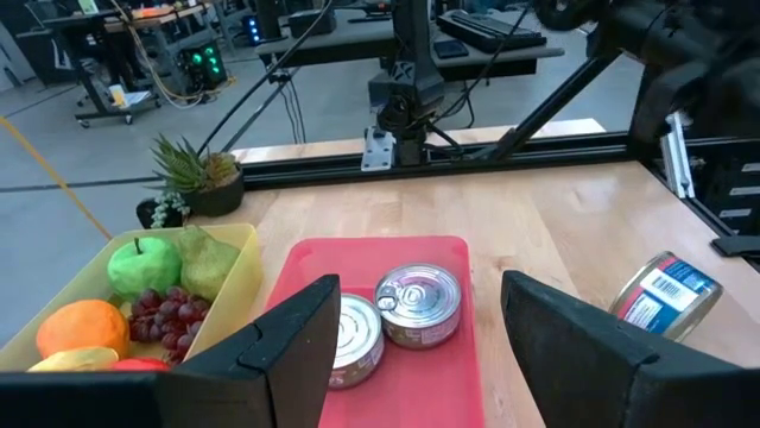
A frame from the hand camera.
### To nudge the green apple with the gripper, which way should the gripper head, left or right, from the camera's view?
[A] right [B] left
B

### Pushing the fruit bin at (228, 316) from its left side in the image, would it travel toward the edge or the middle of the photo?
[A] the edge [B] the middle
B

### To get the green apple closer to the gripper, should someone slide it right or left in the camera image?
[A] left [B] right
B

